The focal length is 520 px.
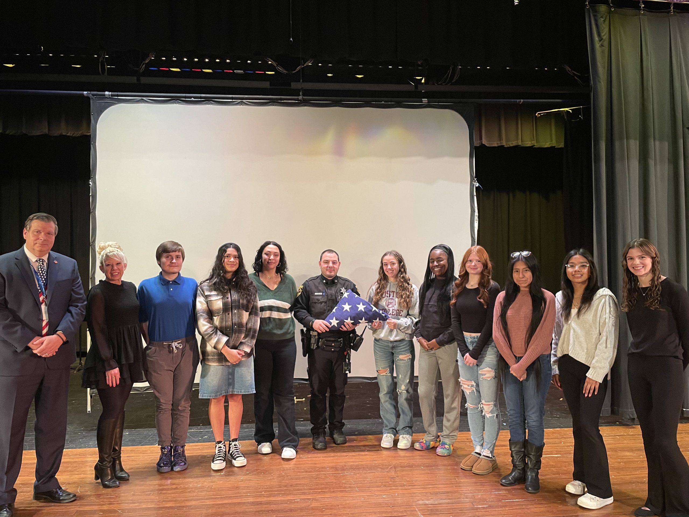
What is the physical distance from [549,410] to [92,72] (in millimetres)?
6306

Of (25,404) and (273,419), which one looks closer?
(25,404)

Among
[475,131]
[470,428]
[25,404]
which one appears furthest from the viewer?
[475,131]

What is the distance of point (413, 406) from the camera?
16.9 ft

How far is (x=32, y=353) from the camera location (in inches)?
121

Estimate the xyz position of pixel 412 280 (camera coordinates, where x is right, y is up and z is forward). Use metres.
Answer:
(0.71, -0.23, 5.43)

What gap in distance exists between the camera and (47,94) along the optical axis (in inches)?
220

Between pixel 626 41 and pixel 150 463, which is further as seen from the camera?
pixel 626 41

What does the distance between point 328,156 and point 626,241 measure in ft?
9.84

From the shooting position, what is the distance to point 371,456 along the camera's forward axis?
3.89m

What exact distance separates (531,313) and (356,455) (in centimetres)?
169

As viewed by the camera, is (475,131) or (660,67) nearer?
(660,67)

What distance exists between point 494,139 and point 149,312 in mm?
5291

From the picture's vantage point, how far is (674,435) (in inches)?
108

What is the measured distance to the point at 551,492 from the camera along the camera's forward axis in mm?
3234

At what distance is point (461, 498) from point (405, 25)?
161 inches

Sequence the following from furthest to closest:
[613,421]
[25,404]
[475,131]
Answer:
[475,131]
[613,421]
[25,404]

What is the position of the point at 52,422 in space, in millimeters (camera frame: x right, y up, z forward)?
(-1766, -994, 3156)

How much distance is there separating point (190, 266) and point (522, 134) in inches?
192

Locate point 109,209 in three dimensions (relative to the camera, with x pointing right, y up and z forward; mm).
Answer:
(-2292, 477, 5090)

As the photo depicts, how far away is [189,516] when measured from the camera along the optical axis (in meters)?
2.97

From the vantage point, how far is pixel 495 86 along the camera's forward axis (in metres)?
6.50

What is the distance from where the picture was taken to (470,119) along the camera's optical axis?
5422 millimetres
